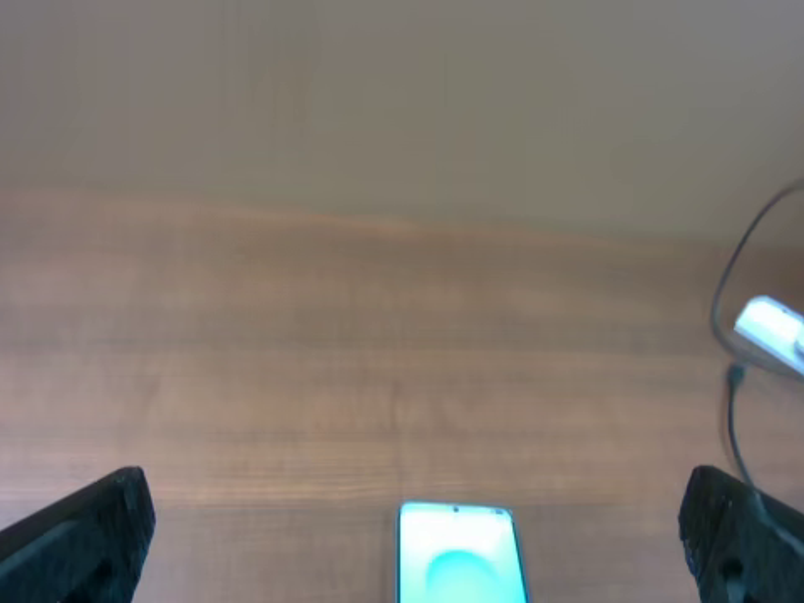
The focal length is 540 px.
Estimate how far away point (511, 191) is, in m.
0.65
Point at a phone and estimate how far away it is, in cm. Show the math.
Position in the image: (458, 551)
Edges: (399, 551), (518, 551)
Size in pixels = 518 - 399 = 119 px
True size ≈ 6.6 cm
Depth = focal length · true size / size in pixels = 540 · 6.6 / 119 = 29.9 cm
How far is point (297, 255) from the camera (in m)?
0.54
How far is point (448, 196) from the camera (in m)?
0.64
